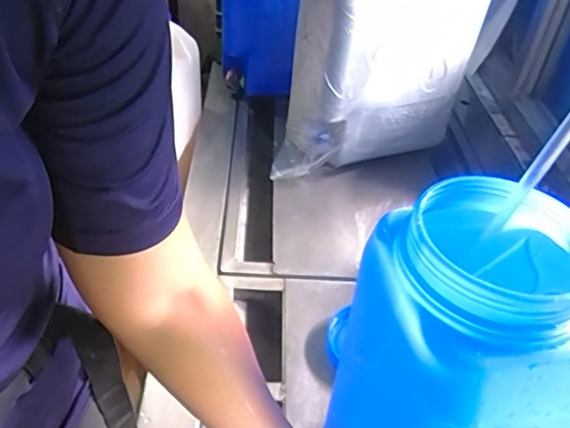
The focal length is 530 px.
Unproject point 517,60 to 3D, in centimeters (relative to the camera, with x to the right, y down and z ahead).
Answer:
(56.7, -37.6, 130.6)

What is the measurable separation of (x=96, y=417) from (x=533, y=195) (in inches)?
16.72

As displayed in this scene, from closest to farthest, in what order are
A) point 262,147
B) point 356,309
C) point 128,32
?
point 128,32, point 356,309, point 262,147

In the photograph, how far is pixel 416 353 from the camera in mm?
329

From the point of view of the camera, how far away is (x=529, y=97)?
1.237 meters

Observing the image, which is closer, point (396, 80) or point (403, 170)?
point (396, 80)

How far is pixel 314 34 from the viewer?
90.3 cm

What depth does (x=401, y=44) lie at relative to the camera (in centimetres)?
90.7

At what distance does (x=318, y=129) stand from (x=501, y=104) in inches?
22.15

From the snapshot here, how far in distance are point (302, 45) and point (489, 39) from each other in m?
0.724

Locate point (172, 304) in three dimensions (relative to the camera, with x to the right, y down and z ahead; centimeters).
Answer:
(-7.9, 6.3, 36.5)

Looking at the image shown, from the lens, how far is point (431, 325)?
320 mm

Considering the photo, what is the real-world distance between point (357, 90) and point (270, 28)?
29.3cm

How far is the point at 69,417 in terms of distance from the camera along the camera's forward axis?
445 mm

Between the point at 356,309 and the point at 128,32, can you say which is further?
the point at 356,309

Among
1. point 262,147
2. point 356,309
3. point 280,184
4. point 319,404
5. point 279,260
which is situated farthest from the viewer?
point 262,147

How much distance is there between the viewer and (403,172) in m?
1.079

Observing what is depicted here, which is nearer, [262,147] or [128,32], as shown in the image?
[128,32]

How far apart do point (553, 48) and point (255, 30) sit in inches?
25.98

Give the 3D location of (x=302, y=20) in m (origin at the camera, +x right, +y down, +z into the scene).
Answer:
(0.029, -0.341, 0.922)

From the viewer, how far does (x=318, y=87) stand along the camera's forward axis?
94.3 centimetres

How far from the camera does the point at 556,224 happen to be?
14.45 inches

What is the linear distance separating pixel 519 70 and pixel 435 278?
1157 mm
